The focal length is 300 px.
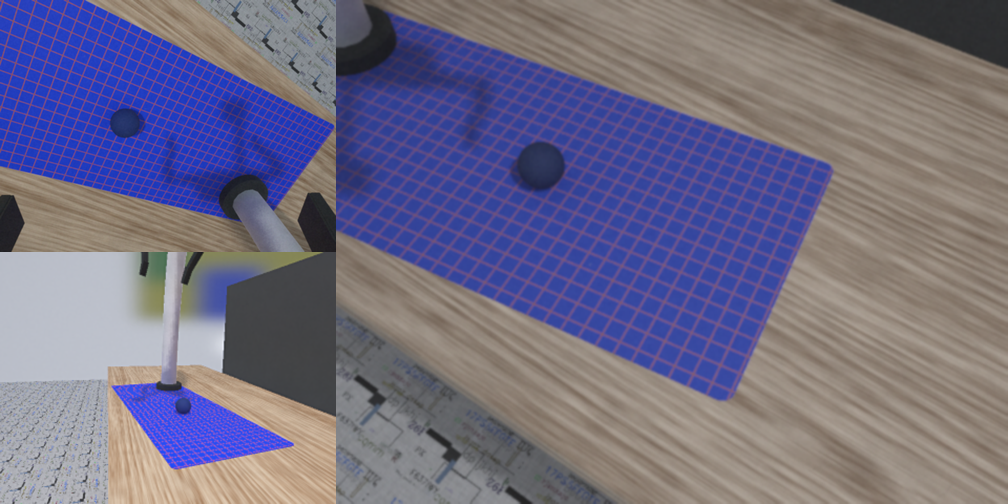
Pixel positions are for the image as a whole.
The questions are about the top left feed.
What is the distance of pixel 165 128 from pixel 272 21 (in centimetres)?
104.3

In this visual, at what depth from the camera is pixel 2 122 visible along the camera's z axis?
376 mm

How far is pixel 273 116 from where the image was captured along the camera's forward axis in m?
0.487

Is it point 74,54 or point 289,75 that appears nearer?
point 74,54

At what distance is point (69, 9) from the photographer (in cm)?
34.0

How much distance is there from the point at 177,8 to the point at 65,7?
0.440ft

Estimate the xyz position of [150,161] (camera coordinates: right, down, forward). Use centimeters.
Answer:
(-2.7, 5.5, 46.3)

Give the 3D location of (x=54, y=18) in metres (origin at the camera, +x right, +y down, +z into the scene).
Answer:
(-0.130, -0.123, 0.340)

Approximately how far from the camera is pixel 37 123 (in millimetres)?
389

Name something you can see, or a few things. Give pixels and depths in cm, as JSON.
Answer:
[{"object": "ball", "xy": [124, 123], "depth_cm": 38.0}]

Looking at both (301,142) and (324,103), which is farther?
(324,103)

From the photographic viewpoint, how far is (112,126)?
0.387 meters

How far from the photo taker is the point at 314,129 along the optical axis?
524mm

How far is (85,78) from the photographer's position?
14.93 inches

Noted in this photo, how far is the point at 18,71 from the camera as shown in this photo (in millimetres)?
355

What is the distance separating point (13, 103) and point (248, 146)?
0.360m

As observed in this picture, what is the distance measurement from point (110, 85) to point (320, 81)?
4.544 ft
